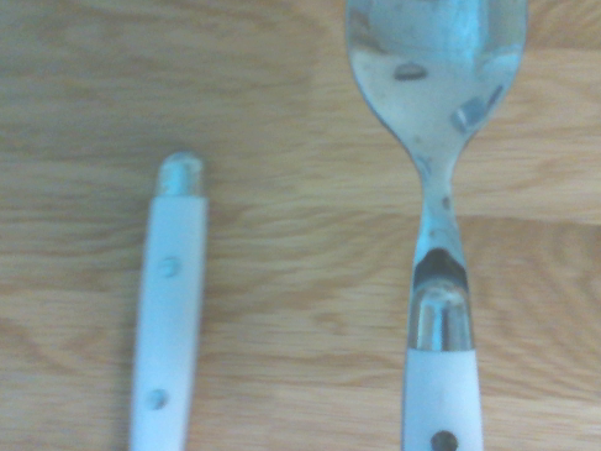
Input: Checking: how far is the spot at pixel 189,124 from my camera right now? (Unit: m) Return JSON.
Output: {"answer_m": 0.218}
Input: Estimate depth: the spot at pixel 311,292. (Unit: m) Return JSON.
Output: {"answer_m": 0.216}
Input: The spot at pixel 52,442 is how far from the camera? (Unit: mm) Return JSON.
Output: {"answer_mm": 211}
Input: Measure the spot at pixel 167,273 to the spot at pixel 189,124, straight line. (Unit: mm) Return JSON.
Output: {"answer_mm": 46}
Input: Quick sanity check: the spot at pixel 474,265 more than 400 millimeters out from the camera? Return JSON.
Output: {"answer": false}
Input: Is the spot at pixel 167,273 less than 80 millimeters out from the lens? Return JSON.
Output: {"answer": false}
